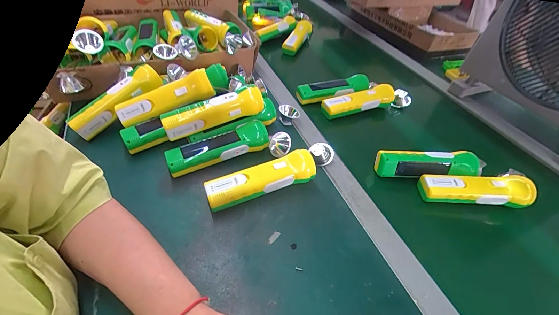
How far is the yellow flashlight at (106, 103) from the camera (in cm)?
46.1
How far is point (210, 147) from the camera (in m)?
0.415
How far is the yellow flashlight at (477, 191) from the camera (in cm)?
42.9
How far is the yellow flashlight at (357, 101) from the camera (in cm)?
58.1
